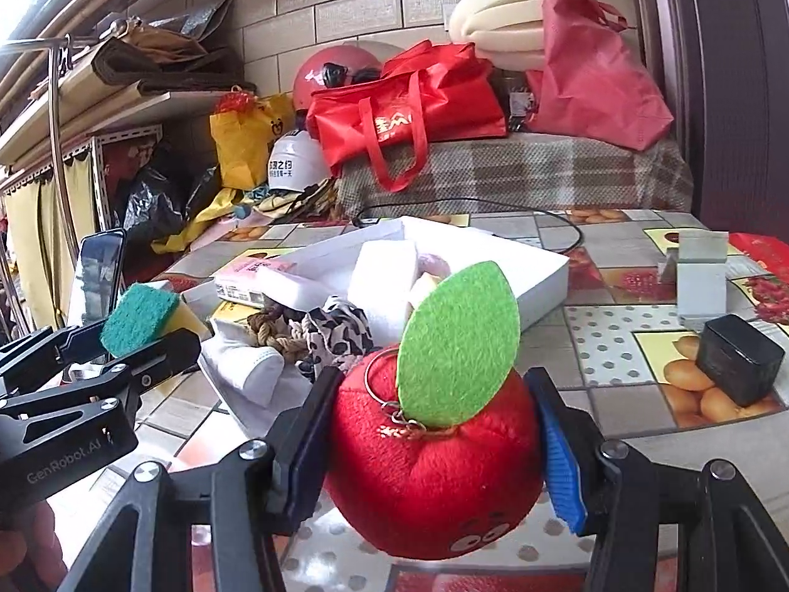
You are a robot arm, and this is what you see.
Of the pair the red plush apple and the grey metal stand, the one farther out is the grey metal stand.
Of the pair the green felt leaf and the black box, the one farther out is the black box.
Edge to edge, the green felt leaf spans 2.5 centimetres.
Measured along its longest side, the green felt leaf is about 3.9 centimetres.
